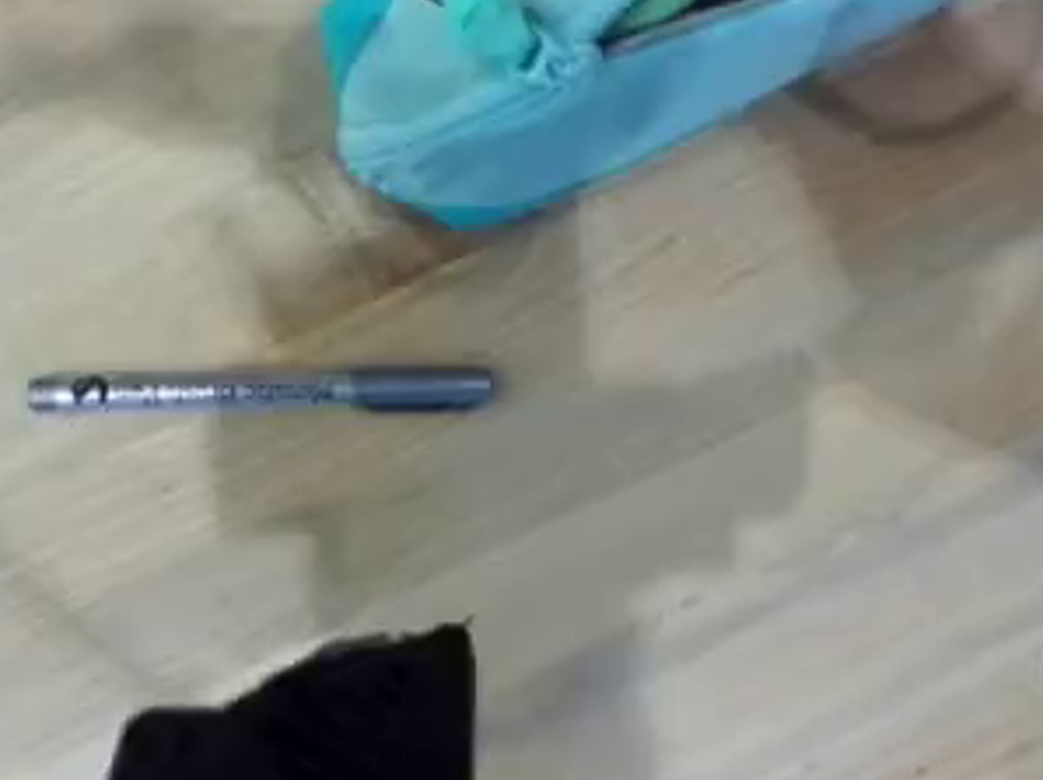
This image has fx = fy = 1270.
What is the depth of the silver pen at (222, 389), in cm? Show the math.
Actual span: about 14.4 cm
Edge pixels: (29, 391), (498, 387)
Span in the image = sqrt((498 - 29)^2 + (391 - 387)^2) = 469 px
Distance = focal length * actual span / span in the image = 1270 * 14.4 / 469 = 39.0 cm
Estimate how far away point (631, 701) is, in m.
0.45
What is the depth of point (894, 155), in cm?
41.1
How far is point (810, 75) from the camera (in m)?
0.40
